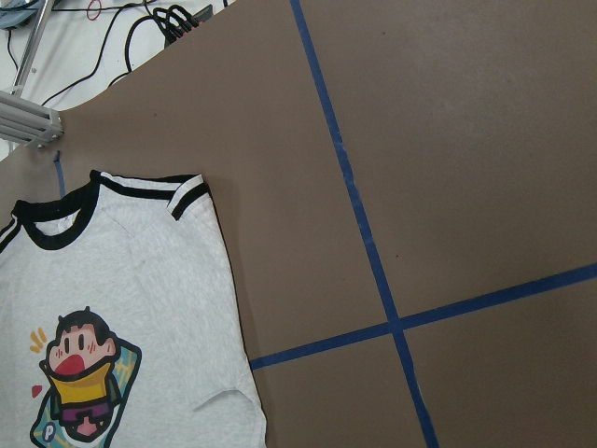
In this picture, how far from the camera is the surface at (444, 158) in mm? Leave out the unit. 377
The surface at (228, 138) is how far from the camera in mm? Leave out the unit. 487
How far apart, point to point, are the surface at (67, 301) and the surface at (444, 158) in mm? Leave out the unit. 497
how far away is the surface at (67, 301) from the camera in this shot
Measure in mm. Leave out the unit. 566
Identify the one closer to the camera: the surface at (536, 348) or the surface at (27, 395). surface at (536, 348)
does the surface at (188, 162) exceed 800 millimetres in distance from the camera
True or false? False
